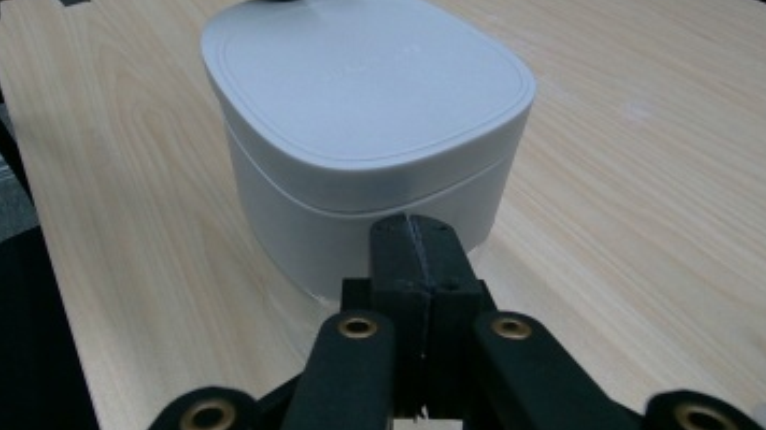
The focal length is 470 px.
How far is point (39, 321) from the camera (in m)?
0.265
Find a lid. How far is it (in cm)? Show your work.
Pixel: (369, 91)
Endpoints: (229, 124), (517, 60)
Size in pixels = √((517 − 229)² + (124 − 60)²) = 295 px
Actual size ≈ 7.6 cm
Distance from the camera = focal length × actual size / size in pixels = 470 × 7.6 / 295 = 12.1 cm
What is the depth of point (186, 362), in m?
0.185
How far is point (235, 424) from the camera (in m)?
0.057
